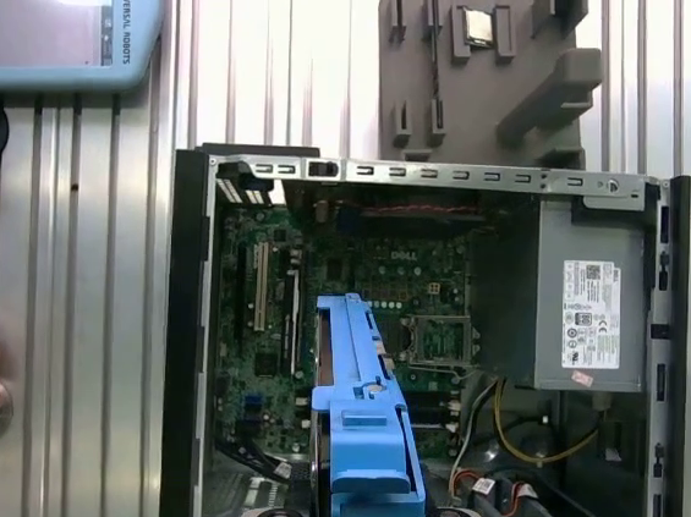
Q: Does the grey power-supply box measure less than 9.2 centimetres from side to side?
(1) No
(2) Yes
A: (1)
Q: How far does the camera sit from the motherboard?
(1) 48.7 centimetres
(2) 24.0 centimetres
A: (1)
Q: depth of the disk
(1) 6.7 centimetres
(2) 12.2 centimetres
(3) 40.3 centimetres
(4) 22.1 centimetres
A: (2)
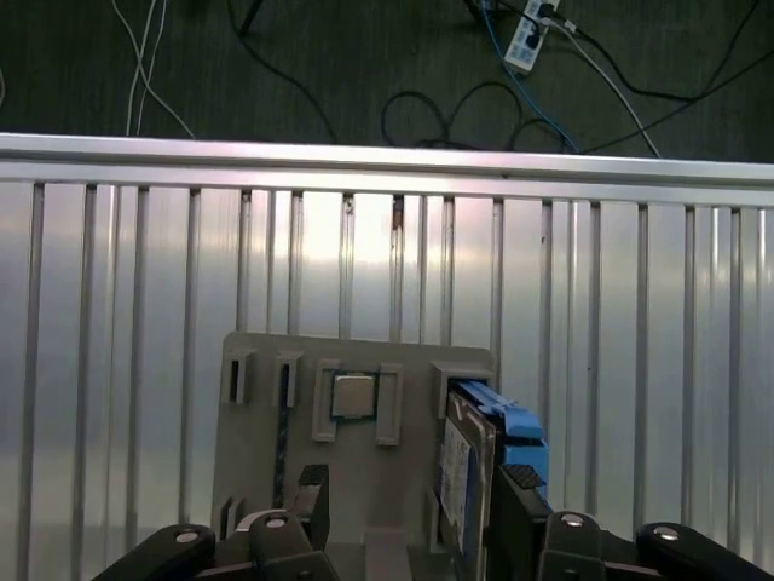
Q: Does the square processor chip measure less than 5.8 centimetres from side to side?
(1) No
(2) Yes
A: (2)
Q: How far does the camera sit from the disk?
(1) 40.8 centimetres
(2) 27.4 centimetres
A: (2)
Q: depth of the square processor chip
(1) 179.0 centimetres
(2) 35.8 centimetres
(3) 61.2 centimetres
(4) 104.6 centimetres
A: (2)
